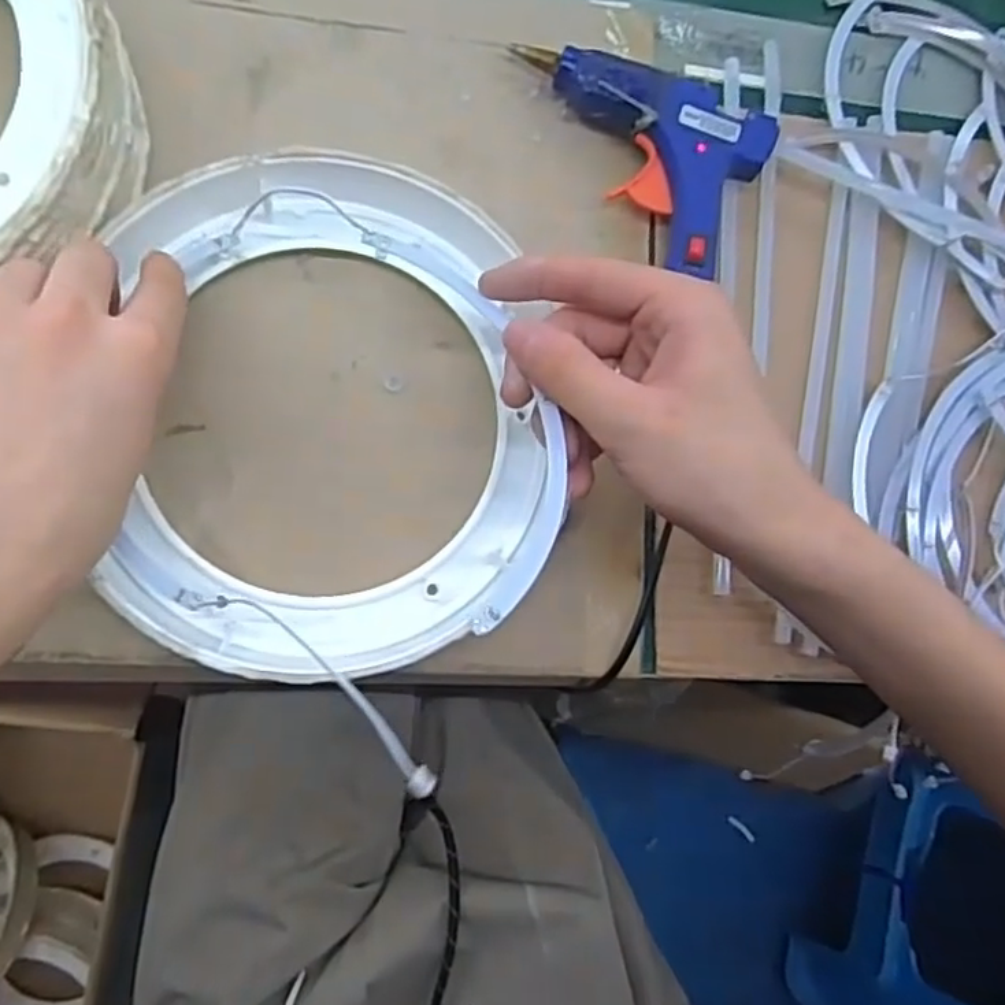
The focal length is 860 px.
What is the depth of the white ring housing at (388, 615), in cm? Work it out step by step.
Edges: (308, 150), (308, 684)
Actual span ≈ 22.6 cm
Apparent span = 684 − 150 = 534 px
Depth = focal length × actual span / apparent span = 860 × 22.6 / 534 = 36.4 cm
